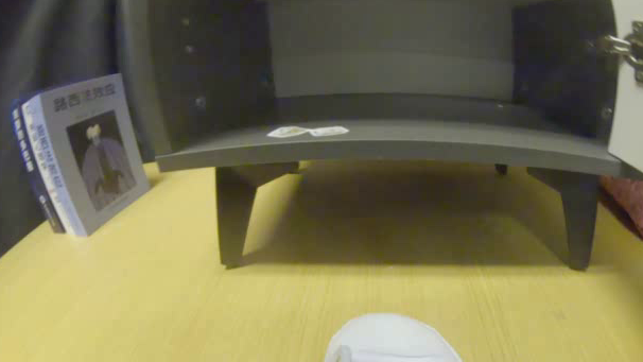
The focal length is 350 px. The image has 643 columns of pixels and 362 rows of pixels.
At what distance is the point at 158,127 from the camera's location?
0.809 feet

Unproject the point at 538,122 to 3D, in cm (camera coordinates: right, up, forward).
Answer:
(20.7, 8.2, 29.5)

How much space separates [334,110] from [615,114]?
258mm

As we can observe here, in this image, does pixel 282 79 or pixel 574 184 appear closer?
pixel 574 184

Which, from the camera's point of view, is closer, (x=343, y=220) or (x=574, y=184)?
(x=574, y=184)

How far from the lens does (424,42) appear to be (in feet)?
1.506

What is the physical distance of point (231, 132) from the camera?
0.303 meters

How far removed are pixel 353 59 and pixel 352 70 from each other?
0.062ft

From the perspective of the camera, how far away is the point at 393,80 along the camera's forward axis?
48.7 centimetres

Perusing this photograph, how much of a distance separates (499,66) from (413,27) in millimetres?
141

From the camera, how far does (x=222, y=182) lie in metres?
0.282

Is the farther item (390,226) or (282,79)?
(282,79)

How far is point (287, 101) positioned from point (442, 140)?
0.280m

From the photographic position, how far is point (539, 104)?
374 mm

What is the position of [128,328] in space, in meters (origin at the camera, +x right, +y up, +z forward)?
(-0.168, -0.128, 0.236)

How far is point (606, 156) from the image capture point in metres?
0.194

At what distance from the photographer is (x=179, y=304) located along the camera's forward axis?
0.262 meters

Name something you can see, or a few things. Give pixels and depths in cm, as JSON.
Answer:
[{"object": "wooden floor", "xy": [109, 356], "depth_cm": 20.6}, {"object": "cabinet", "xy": [394, 57], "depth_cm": 47.3}]
